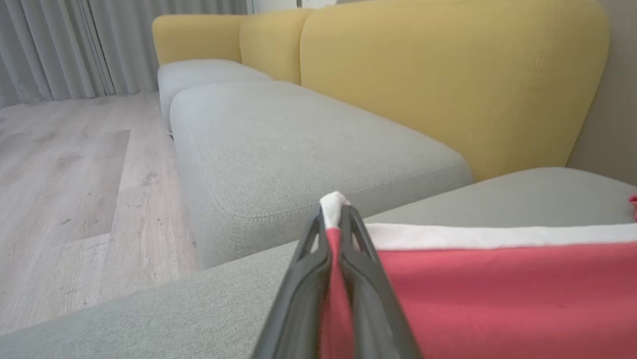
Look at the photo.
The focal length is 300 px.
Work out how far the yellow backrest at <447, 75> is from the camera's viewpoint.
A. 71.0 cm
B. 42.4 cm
A
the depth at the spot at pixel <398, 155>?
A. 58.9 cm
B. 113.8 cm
A
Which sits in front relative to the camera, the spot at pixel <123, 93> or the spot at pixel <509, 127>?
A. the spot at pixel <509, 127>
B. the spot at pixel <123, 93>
A
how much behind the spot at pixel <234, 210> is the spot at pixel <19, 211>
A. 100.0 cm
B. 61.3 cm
B
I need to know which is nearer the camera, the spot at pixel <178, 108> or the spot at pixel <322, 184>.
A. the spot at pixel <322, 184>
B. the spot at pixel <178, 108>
A
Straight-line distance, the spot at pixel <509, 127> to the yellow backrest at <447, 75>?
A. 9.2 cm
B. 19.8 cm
B
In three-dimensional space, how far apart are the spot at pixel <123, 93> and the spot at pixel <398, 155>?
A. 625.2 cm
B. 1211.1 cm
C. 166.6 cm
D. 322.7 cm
D
